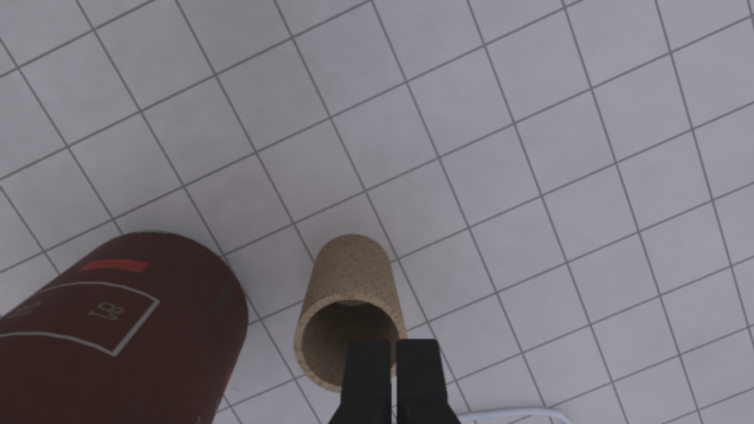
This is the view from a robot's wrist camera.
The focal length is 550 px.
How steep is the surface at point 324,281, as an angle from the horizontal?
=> 88°
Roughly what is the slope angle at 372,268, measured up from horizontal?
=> 88°
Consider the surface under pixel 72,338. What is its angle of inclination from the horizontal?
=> 90°
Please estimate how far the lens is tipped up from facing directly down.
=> 16°
